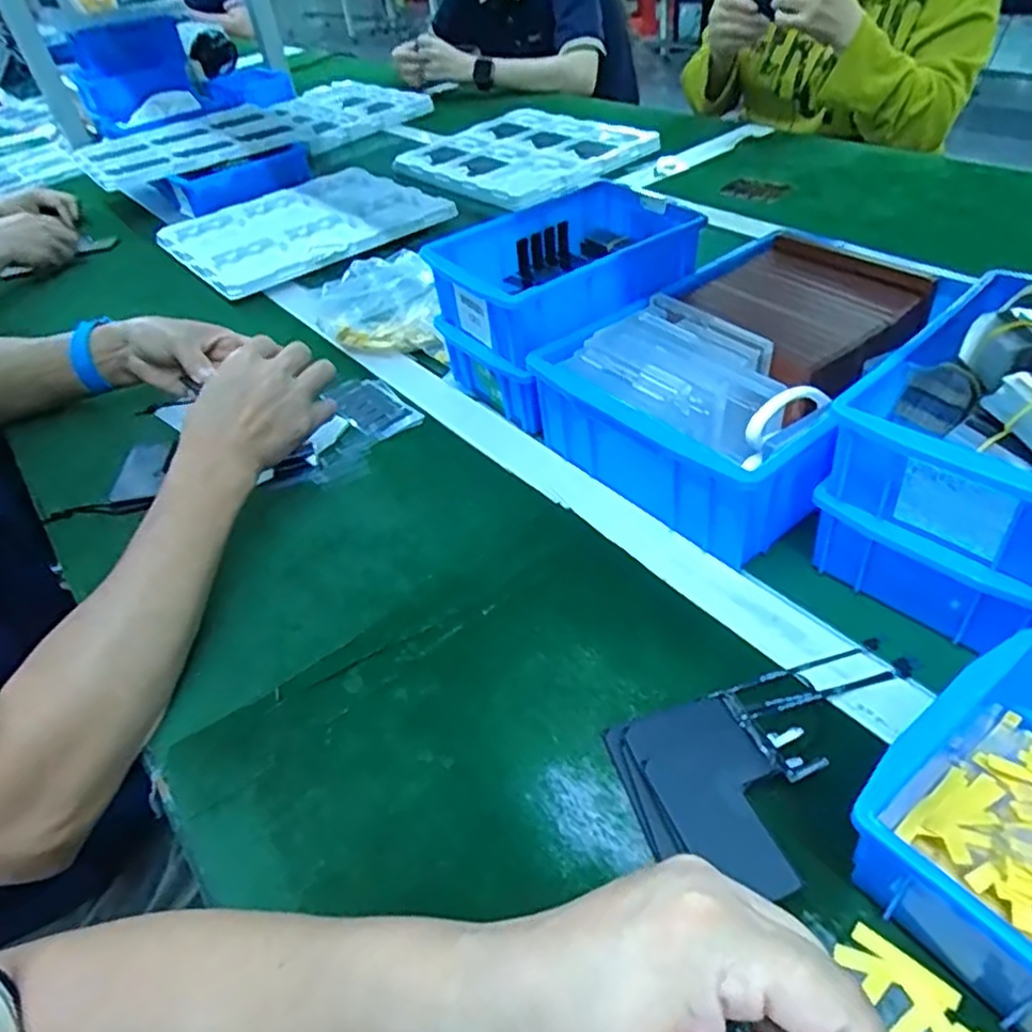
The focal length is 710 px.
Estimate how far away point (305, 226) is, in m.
0.95
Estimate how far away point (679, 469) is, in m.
0.48
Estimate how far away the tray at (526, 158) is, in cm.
108.2
